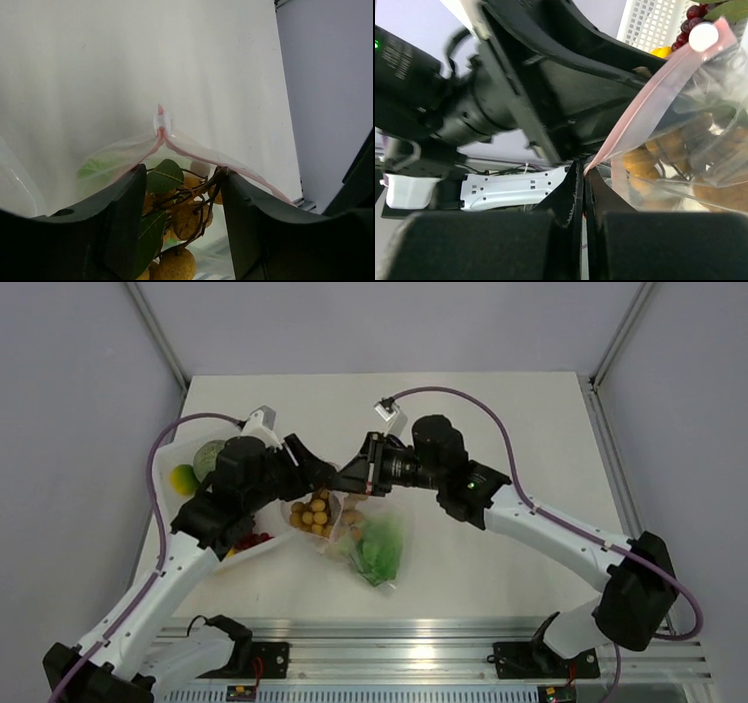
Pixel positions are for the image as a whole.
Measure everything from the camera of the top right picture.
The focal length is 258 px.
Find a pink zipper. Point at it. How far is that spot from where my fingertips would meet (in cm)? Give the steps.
Where the fingertips would meet: pixel (584, 166), depth ≈ 14.9 cm
Pink zipper: pixel (658, 98), depth ≈ 13.4 cm
Forward = object depth − fingertip depth = 13.4 − 14.9 = -1.5 cm
Right of the fingertips ≈ 3.9 cm
Down from the fingertips ≈ -3.8 cm
Straight-line distance = √(forward² + right² + down²) = √((-1.5)² + 3.9² + (-3.8)²) = 5.6 cm
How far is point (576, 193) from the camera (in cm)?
9.5
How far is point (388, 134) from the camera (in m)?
0.192
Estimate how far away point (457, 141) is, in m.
0.220
